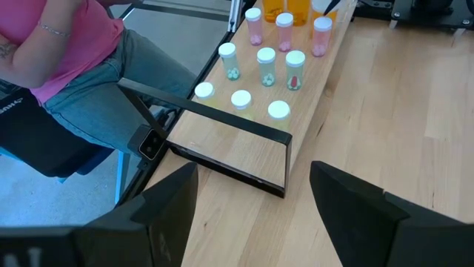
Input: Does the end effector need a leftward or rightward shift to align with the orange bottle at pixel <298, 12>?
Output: From what I can see, right.
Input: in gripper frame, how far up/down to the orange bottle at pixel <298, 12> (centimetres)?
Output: It's 10.7 centimetres up.
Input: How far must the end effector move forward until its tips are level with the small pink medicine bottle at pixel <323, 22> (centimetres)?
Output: Approx. 30.3 centimetres.
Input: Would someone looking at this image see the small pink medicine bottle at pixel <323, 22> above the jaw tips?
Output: Yes.
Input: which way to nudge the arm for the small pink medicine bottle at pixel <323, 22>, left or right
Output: Right!
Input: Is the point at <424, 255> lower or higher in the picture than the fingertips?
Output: The point at <424, 255> is lower in the picture.
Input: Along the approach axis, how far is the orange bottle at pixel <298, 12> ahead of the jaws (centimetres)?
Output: About 38.7 centimetres, forward only.
